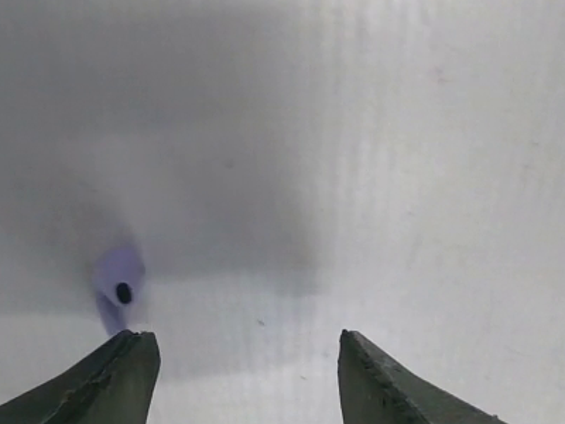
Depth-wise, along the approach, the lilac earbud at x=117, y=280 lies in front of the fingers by 1.1 cm.
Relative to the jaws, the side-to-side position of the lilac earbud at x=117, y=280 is 3.3 cm left.
